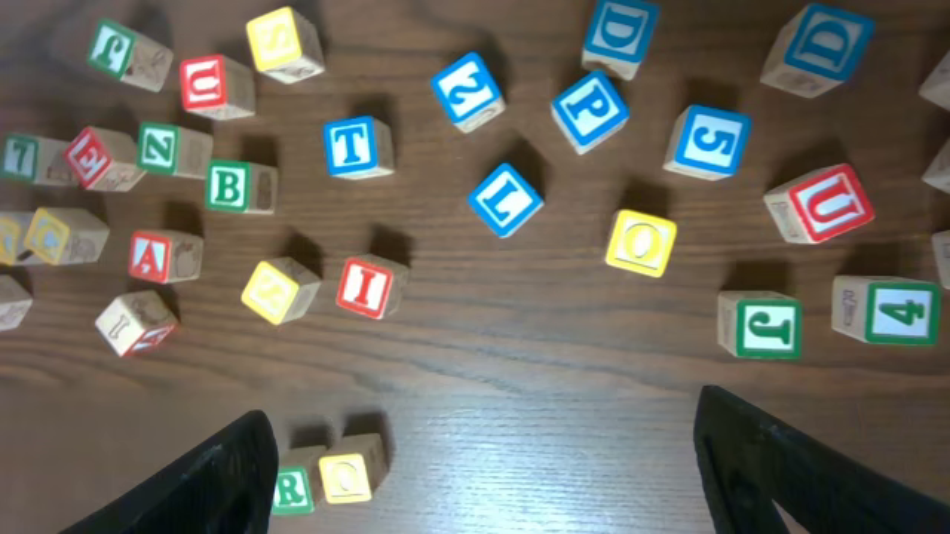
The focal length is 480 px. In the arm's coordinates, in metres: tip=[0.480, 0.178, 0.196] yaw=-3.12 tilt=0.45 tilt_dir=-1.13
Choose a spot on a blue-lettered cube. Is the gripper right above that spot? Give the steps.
Blue-lettered cube: at (710, 132)
Where the gripper would land: (535, 314)
Gap right in the picture ≈ 0.088 m
Gap up in the picture ≈ 0.098 m
Picture right, in the arm's axes = (cos(yaw), sin(yaw)) = (cos(-3.12), sin(-3.12)) = (-1.000, -0.022)
Picture up, in the arm's axes = (-sin(yaw), cos(yaw)) = (0.022, -1.000)
Move = gap right · picture right + gap up · picture up = 0.088 · (-1.000, -0.022) + 0.098 · (0.022, -1.000) = (-0.086, -0.100) m
Target = tip + move = (0.480, 0.178) + (-0.086, -0.100) = (0.394, 0.078) m
Length of the move = √((-0.086)² + (-0.100)²) = 0.132 m
Lined up (within 0.02 m)? 0.132 ≥ 0.02, so no
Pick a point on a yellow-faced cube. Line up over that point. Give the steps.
Yellow-faced cube: at (644, 232)
Where the gripper would land: (535, 314)
Gap right in the picture ≈ 0.058 m
Gap up in the picture ≈ 0.049 m
Picture right, in the arm's axes = (cos(yaw), sin(yaw)) = (cos(-3.12), sin(-3.12)) = (-1.000, -0.022)
Picture up, in the arm's axes = (-sin(yaw), cos(yaw)) = (0.022, -1.000)
Move = gap right · picture right + gap up · picture up = 0.058 · (-1.000, -0.022) + 0.049 · (0.022, -1.000) = (-0.057, -0.050) m
Target = tip + move = (0.480, 0.178) + (-0.057, -0.050) = (0.423, 0.128) m
Length of the move = √((-0.057)² + (-0.050)²) = 0.076 m
Lined up before moving (within 0.02 m)? 0.076 ≥ 0.02, so no
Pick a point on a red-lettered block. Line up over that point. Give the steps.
Red-lettered block: at (820, 206)
Where the gripper would land: (535, 314)
Gap right in the picture ≈ 0.139 m
Gap up in the picture ≈ 0.060 m
Picture right, in the arm's axes = (cos(yaw), sin(yaw)) = (cos(-3.12), sin(-3.12)) = (-1.000, -0.022)
Picture up, in the arm's axes = (-sin(yaw), cos(yaw)) = (0.022, -1.000)
Move = gap right · picture right + gap up · picture up = 0.139 · (-1.000, -0.022) + 0.060 · (0.022, -1.000) = (-0.138, -0.063) m
Target = tip + move = (0.480, 0.178) + (-0.138, -0.063) = (0.342, 0.115) m
Length of the move = √((-0.138)² + (-0.063)²) = 0.152 m
Lined up before moving (within 0.02 m)? 0.152 ≥ 0.02, so no
